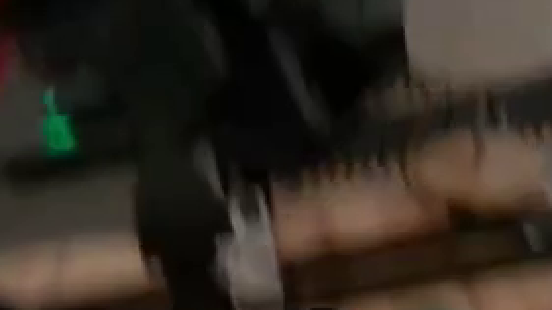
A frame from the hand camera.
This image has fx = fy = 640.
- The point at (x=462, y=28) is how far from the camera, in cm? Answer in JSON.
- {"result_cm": 60.9}
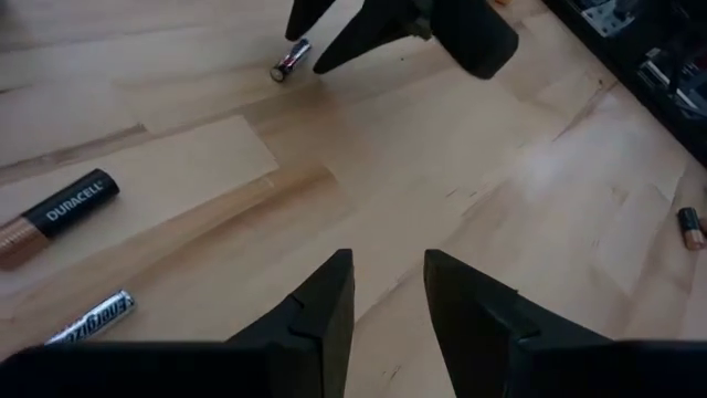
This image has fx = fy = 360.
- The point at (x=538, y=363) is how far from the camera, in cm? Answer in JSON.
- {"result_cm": 5.1}
